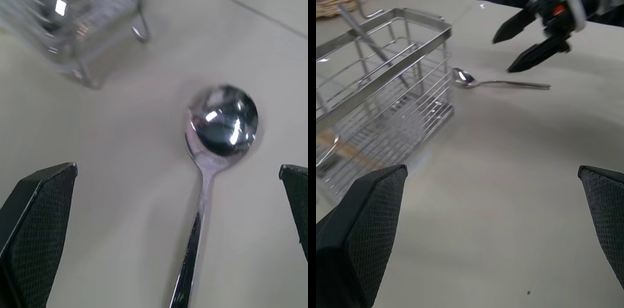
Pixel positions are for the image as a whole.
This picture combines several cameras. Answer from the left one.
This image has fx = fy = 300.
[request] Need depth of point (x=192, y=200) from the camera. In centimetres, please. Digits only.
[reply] 16.3
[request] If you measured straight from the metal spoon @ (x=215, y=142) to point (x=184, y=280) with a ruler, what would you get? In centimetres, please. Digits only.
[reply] 7.9
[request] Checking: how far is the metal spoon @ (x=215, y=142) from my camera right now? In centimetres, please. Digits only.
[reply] 17.7
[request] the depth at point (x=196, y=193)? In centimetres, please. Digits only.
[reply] 16.5
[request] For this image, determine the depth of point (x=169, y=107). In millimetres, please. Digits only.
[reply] 188
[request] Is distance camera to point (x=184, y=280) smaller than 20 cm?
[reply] Yes
